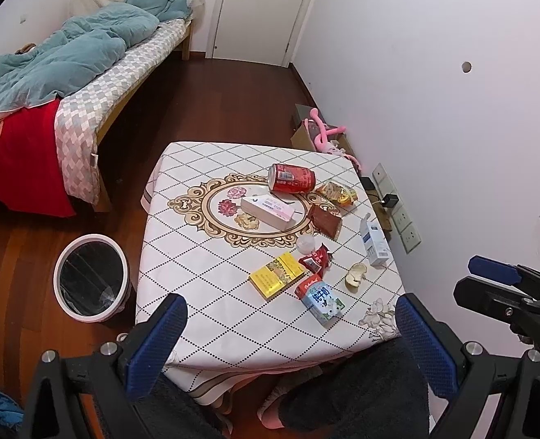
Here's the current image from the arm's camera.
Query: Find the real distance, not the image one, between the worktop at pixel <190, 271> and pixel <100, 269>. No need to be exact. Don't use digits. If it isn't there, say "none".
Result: forty-nine centimetres
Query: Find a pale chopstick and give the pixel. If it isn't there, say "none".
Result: none
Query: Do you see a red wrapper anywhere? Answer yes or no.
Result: yes
